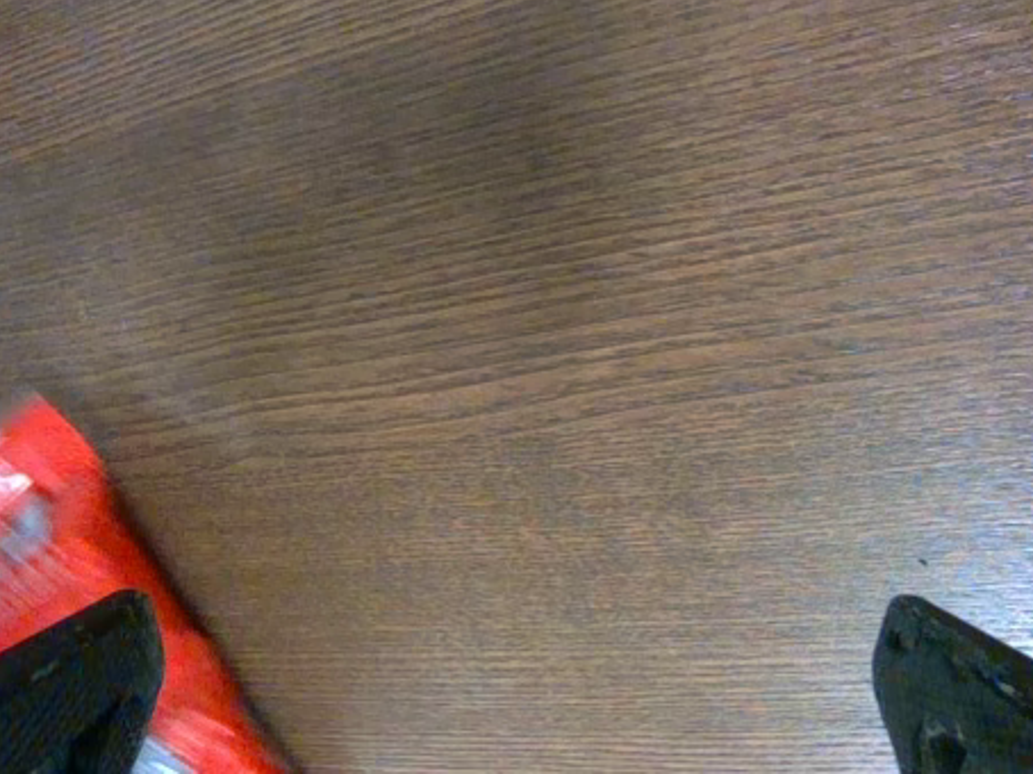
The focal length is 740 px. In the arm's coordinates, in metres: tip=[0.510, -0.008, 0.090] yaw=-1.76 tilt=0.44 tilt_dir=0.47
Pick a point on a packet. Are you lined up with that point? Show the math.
Packet: pixel (37, 570)
Spot straight below the gripper: (621, 468)
Gap right in the image: about -0.181 m
Gap up in the image: about -0.044 m
Image right, in the arm's axes = (cos(yaw), sin(yaw)) = (cos(-1.76), sin(-1.76)) = (-0.188, -0.982)
Image up, in the arm's axes = (-sin(yaw), cos(yaw)) = (0.982, -0.188)
Move = gap right * image right + gap up * image up = -0.181 * (-0.188, -0.982) + (-0.044) * (0.982, -0.188) = (-0.009, 0.186) m
Target = tip + move = (0.510, -0.008) + (-0.009, 0.186) = (0.501, 0.178) m
Distance to move = sqrt((-0.009)^2 + 0.186^2) = 0.186 m
Lined up (within 0.02 m)? 0.186 >= 0.02, so no
